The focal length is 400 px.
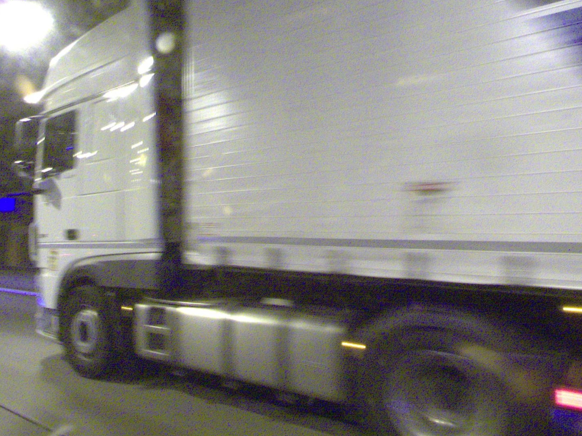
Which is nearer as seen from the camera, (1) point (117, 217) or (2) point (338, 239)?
(2) point (338, 239)

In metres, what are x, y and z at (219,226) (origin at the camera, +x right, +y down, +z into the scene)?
(-0.70, 0.08, 4.00)

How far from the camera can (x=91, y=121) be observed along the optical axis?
175 inches

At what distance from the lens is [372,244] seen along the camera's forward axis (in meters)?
2.38

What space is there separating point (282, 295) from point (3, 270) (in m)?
20.1

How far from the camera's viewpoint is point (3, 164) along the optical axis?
19316mm

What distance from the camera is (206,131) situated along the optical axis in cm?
339

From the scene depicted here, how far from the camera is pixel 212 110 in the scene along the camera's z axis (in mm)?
3392

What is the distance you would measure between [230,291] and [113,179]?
1.84 meters

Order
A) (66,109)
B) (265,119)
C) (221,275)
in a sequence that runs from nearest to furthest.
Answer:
(265,119)
(221,275)
(66,109)

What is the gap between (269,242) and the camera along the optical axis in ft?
9.63

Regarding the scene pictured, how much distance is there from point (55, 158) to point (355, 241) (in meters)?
3.39

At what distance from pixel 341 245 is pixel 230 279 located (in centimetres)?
123

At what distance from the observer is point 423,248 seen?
2.22 metres

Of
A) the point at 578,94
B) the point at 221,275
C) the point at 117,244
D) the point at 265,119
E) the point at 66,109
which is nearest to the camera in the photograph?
the point at 578,94

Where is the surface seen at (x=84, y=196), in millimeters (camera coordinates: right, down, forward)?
(-2259, -220, 4527)

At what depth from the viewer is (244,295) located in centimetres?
391

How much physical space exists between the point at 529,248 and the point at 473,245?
0.88 ft

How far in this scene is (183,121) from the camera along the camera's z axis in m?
3.65

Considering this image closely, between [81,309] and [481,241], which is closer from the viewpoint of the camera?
[481,241]

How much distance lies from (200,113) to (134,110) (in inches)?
39.7

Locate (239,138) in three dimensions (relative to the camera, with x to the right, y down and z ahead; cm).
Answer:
(-53, -80, 426)

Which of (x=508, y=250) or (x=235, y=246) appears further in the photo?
(x=235, y=246)
